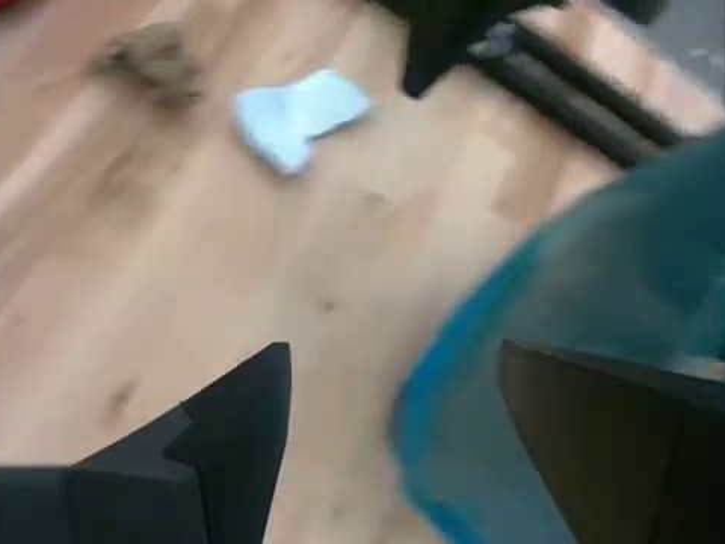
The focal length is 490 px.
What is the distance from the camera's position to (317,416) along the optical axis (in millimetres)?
322

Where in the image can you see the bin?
(618, 302)

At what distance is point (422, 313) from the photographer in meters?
0.370

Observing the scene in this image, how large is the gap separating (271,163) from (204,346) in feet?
0.461

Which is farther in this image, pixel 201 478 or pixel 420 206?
pixel 420 206

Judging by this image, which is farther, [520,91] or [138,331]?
[520,91]

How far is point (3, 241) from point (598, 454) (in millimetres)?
331

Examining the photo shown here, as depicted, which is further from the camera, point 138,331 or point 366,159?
point 366,159

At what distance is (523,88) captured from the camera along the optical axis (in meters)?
0.457

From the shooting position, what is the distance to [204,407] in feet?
0.241

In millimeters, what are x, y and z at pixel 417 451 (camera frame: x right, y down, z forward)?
(29, 97, 264)

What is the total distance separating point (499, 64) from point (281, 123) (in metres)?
0.216

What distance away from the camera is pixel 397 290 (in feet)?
1.208

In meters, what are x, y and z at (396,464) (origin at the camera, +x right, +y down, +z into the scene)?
(0.023, 0.131, 0.332)

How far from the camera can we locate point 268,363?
0.304 feet

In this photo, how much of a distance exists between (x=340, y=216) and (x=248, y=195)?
6.9cm

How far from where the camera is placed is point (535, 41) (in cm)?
47.1

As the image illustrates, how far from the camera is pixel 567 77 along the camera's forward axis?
48.3cm
